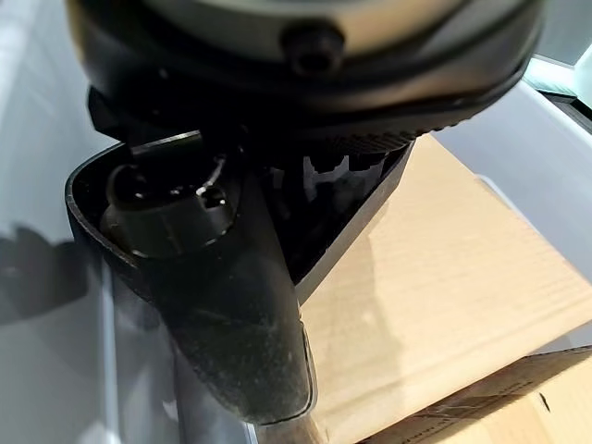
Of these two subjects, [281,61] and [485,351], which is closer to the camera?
[281,61]

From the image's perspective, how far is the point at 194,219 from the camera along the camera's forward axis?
50 millimetres

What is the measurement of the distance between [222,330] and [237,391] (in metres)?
0.025

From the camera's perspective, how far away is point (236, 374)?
74 millimetres

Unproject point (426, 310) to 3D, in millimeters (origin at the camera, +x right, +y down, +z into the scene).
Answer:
(73, 44, 153)

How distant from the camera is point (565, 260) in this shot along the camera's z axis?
0.192 meters

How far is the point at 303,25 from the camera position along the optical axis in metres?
0.041

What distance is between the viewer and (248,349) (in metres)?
0.070

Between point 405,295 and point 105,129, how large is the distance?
152 mm

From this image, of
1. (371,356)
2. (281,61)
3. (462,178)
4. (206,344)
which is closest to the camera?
(281,61)

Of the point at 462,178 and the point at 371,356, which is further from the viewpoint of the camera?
the point at 462,178

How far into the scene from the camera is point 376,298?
0.497ft

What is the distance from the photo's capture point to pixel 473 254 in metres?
0.184

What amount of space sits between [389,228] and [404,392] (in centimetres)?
9.5

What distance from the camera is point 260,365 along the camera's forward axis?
2.92 inches

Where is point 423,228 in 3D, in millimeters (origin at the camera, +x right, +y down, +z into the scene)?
(88, -2, 192)

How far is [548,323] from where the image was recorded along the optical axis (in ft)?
0.528

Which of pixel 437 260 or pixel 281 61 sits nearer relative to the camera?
pixel 281 61

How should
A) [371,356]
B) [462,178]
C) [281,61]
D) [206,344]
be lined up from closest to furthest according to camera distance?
[281,61], [206,344], [371,356], [462,178]

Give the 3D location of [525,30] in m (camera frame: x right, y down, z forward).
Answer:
(0.037, -0.032, 0.044)

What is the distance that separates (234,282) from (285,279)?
0.052ft

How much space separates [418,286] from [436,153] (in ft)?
0.460

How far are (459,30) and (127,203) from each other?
6.1cm
